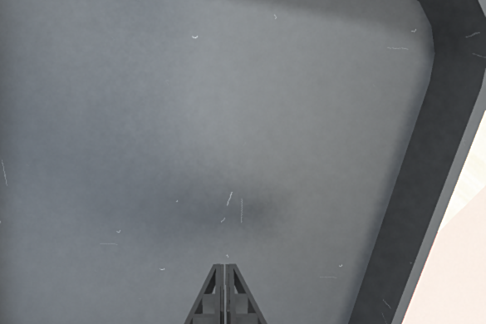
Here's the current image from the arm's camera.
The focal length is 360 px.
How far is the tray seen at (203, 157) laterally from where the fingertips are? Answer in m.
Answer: It comes to 0.011 metres to the left.
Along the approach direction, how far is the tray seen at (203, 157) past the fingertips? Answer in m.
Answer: 0.045 metres from the fingertips.
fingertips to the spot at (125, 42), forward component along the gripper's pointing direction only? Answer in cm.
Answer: Around 4.9 centimetres forward.
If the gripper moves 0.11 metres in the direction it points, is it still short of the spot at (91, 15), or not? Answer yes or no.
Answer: no
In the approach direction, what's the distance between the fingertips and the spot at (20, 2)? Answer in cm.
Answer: Still 4.9 centimetres.
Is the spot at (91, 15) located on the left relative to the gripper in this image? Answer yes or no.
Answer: yes
